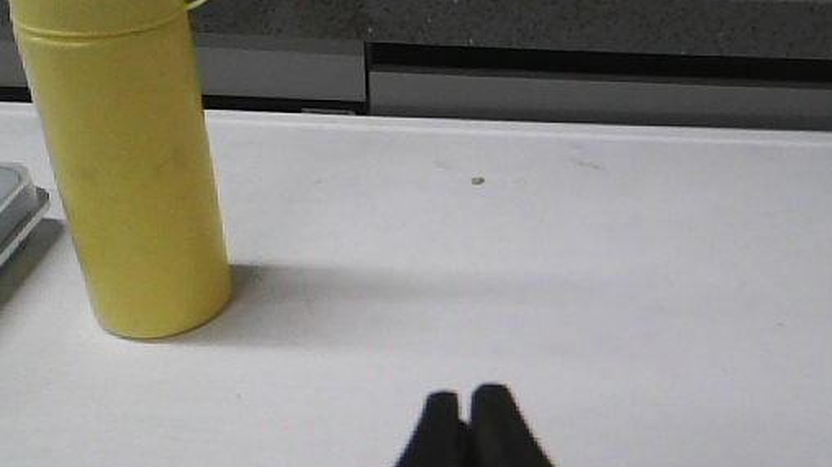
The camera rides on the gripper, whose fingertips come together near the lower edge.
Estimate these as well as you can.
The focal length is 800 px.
the bottle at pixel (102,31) offset from the fingertips along pointing direction: 7.7 in
the bottle horizontal side vs hand: left
vertical fingertip jog to the bottle in wrist frame: 1.4 in up
